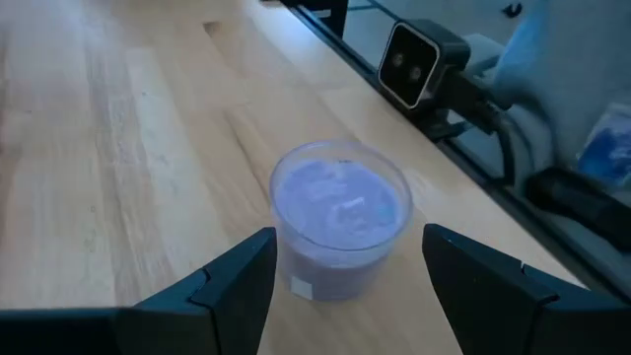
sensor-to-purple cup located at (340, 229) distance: 11.4 cm
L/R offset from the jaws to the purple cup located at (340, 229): left by 0.2 cm
